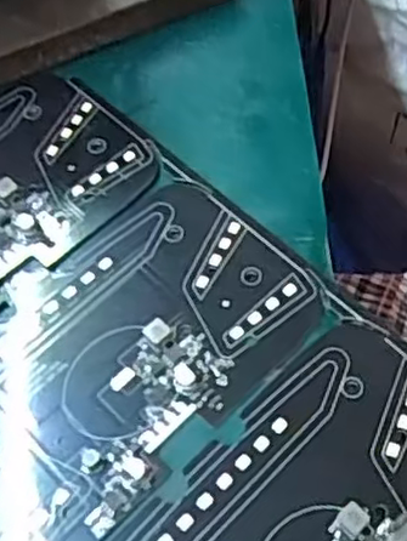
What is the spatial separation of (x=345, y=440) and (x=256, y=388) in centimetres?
3.1

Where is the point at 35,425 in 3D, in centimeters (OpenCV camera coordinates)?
(-4.9, 4.5, 23.8)

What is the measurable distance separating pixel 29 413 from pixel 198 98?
13.4 centimetres

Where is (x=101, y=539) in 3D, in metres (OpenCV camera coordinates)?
(-0.027, 0.073, 0.220)

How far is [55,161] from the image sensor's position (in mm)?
288

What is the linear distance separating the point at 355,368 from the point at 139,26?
167 mm

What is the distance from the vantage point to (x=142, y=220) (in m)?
0.272

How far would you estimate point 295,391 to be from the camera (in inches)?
9.25

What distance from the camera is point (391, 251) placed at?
2.906ft

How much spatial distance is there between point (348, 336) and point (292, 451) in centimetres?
4.1

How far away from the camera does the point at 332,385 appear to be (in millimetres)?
235

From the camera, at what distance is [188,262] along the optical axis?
0.261 meters

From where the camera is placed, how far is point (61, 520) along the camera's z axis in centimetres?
22.4

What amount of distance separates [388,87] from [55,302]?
1.790 feet

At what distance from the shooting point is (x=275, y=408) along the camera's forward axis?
23.3cm

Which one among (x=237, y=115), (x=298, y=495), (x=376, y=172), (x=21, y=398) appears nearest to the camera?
(x=298, y=495)

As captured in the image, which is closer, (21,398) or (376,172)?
(21,398)

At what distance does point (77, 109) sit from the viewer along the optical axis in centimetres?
29.8

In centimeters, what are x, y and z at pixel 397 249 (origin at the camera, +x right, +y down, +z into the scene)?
(22.3, -2.5, 88.0)

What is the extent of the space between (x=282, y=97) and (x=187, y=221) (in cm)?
6.4

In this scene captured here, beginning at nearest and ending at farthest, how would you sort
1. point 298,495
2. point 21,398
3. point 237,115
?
1. point 298,495
2. point 21,398
3. point 237,115

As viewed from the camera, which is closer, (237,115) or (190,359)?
(190,359)

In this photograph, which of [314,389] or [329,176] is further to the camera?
[329,176]
